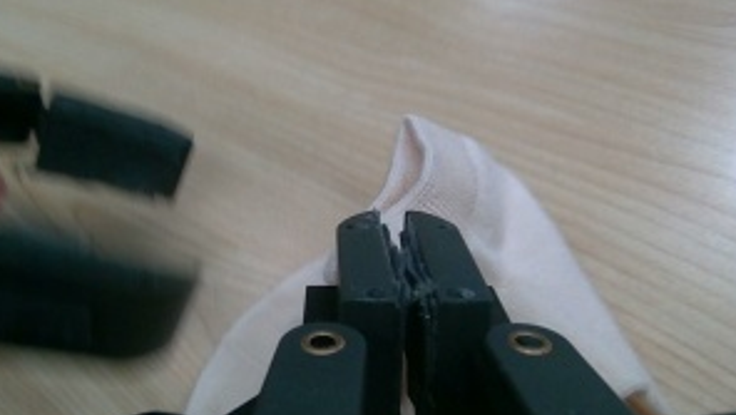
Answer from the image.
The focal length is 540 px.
**Question:** Pixel <210, 100> or pixel <239, 364>: which one is nearer the camera?
**Answer:** pixel <239, 364>

**Question:** Pixel <665, 277> is how far from the camera (inches)? A rough figure will do.
**Answer:** about 6 inches

**Question:** How much distance separates the camera from pixel <600, 185> (inches)? A rough figure will do.
**Answer:** about 7 inches

**Question:** What distance is pixel <312, 346> from the camera at (inches)? A rough figure will do.
**Answer:** about 3 inches

**Question:** is the camera less than 13 inches away from pixel <466, 197>
Return a boolean.
**Answer:** true

**Question:** Report the depth value at pixel <162, 344>. Use inches. A rough figure will do.
**Answer:** about 4 inches

